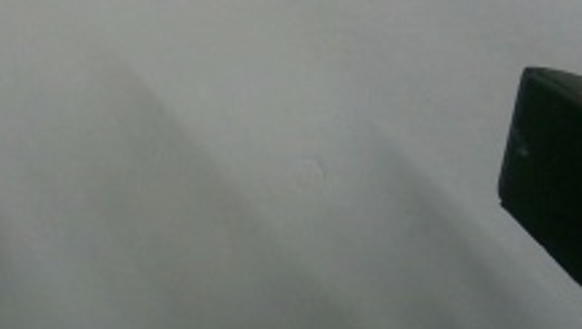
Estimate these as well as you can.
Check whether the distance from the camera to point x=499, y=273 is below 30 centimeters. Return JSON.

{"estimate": true}

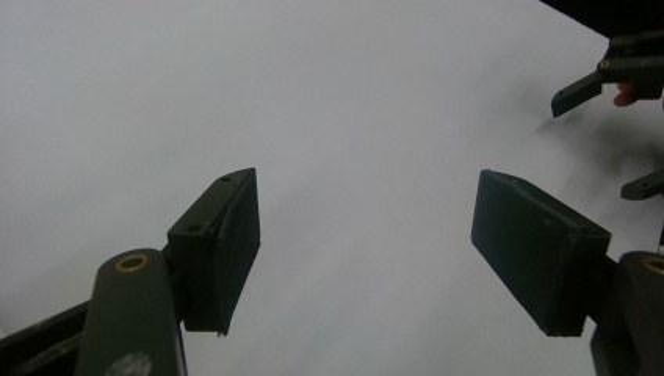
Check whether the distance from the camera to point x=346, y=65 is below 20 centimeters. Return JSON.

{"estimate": false}

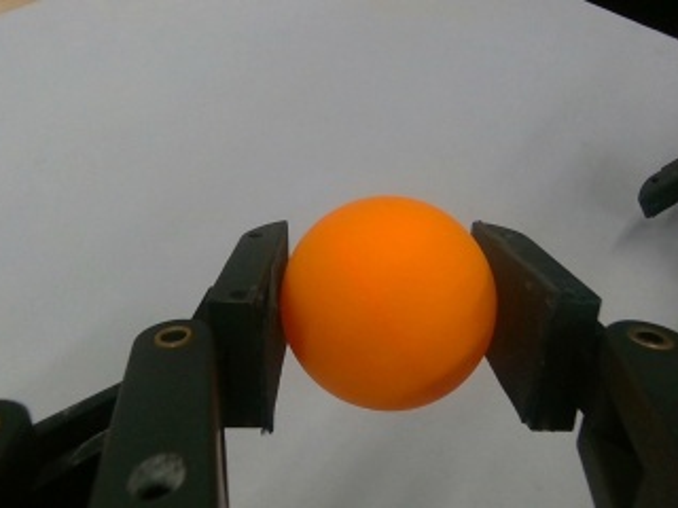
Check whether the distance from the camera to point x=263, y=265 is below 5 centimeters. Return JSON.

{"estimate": false}

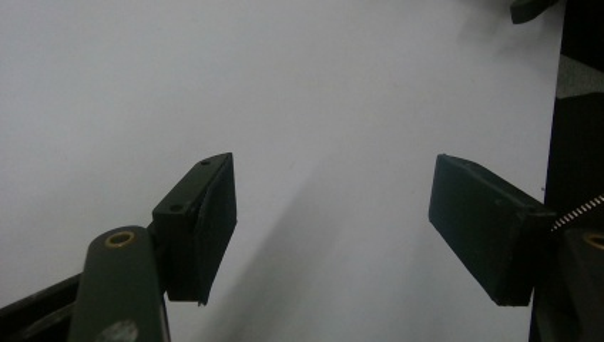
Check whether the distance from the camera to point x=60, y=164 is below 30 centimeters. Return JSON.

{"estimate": true}

